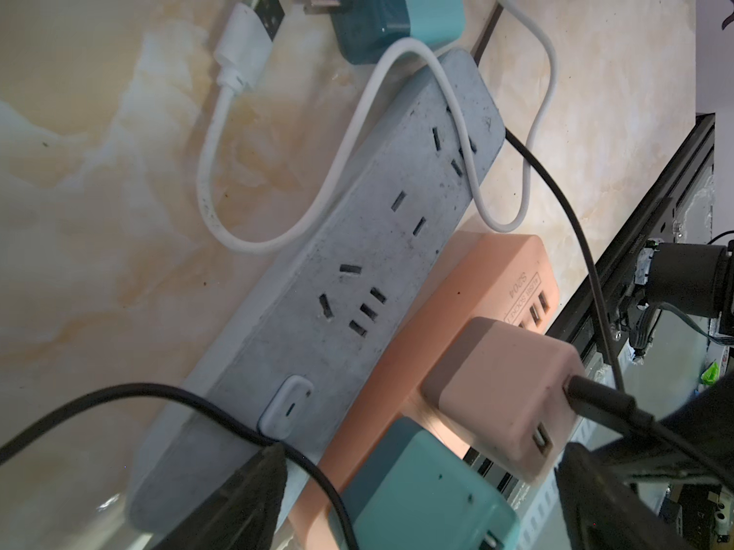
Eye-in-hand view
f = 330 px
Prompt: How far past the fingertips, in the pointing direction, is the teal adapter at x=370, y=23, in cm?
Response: Along the tool axis, the teal adapter at x=370, y=23 sits beyond the tool tip by 7.0 cm.

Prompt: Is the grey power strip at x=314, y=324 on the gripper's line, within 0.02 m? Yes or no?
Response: no

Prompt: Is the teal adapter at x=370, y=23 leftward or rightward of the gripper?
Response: Relative to the end effector, the teal adapter at x=370, y=23 falls on the left.

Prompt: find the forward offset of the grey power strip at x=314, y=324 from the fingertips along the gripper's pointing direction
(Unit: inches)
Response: In the pointing direction, the distance still to close between the jaws and the grey power strip at x=314, y=324 is 0.8 in.

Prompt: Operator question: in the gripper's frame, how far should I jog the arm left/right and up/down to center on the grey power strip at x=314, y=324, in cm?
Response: To center the grey power strip at x=314, y=324 on the tool axis, the gripper moves 3.0 cm to the left and 3.3 cm up.

